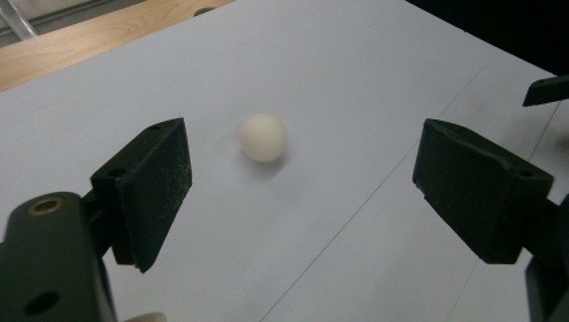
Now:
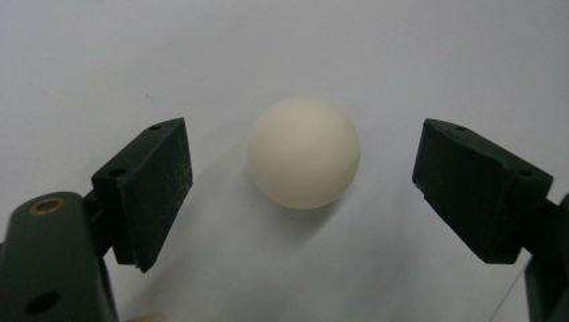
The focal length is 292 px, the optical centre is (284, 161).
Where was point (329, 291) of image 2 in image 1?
[279, 200]
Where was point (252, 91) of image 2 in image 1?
[242, 120]
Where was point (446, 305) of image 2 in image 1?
[335, 206]
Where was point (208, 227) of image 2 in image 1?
[223, 175]
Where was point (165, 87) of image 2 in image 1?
[200, 119]
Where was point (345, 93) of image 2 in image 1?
[288, 119]
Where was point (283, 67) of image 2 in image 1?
[257, 109]
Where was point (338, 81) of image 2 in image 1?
[284, 114]
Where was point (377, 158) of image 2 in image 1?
[303, 147]
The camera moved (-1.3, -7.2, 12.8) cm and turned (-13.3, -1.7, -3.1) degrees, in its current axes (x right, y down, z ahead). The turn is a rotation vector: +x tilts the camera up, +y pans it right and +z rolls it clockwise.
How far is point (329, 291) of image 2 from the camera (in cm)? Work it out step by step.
In image 1: (279, 200)
Lens distortion: small
Corrected for the turn = (279, 200) rotated by (13.3, 1.7, 3.1) degrees = (287, 132)
Parallax in y = 132 - 291 = -159 px
Pixels from centre = 132 - 161 = -29 px
Depth = (focal length · move down - pixels from centre · move ahead) / parallax = (292 · (-7.2) - (-29) · 12.8) / (-159) = (-2102.4 - (-371.2)) / (-159) = -1731.2 / (-159) = 10.9 cm
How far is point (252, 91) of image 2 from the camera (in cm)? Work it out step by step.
In image 1: (242, 120)
Lens distortion: small
Corrected for the turn = (242, 120) rotated by (13.3, 1.7, 3.1) degrees = (253, 45)
Parallax in y = 45 - 91 = -46 px
Pixels from centre = 45 - 161 = -116 px
Depth = (focal length · move down - pixels from centre · move ahead) / parallax = (292 · (-7.2) - (-116) · 12.8) / (-46) = (-2102.4 - (-1484.8)) / (-46) = -617.6 / (-46) = 13.4 cm
